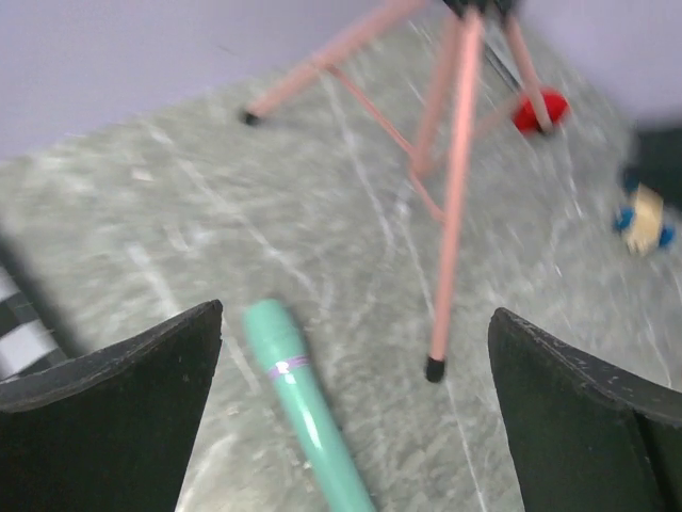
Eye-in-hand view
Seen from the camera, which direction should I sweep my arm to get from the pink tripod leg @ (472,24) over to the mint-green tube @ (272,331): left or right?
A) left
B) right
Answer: A
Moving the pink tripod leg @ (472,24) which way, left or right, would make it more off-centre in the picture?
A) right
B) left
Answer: A
